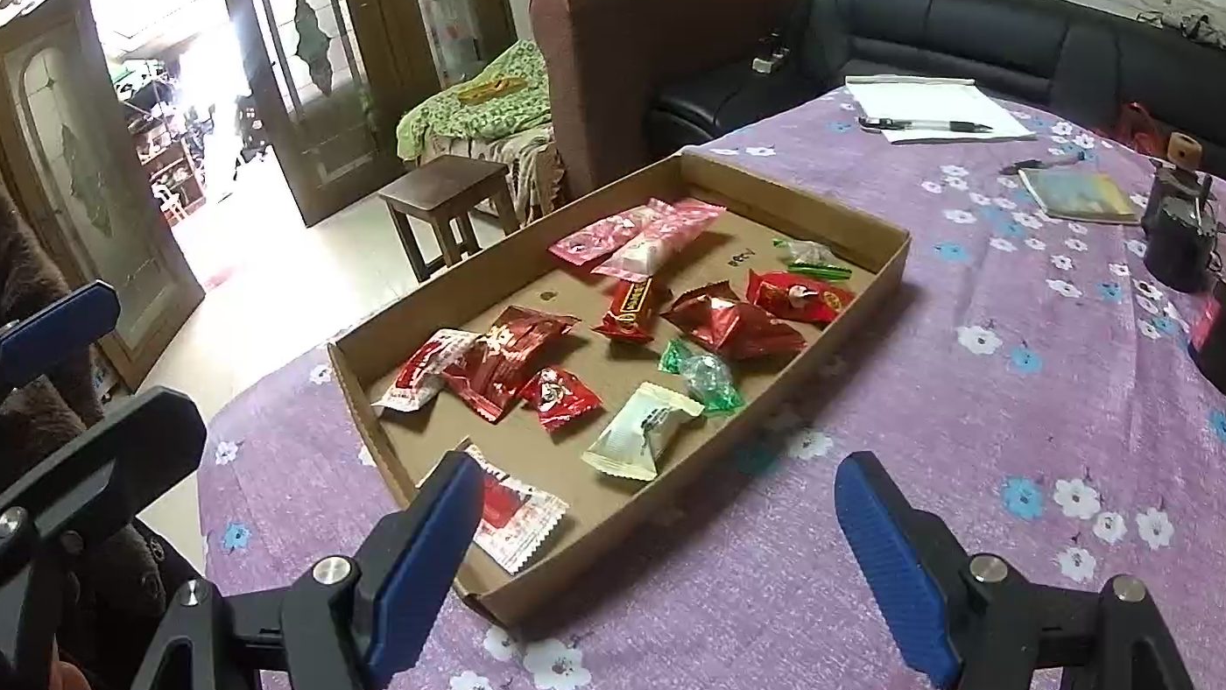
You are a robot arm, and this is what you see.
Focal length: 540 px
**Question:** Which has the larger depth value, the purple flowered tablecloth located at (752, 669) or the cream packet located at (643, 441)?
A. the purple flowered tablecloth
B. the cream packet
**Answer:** B

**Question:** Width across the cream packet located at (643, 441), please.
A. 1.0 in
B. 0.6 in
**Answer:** A

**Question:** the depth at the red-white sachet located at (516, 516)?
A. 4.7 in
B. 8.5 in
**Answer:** B

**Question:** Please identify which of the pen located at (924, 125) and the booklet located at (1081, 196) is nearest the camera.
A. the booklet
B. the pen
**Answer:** A

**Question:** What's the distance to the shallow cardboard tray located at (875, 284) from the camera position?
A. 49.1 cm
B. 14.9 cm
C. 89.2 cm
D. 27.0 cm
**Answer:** D

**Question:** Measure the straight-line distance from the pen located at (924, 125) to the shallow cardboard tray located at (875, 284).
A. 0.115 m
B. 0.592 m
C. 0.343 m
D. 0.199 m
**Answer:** C

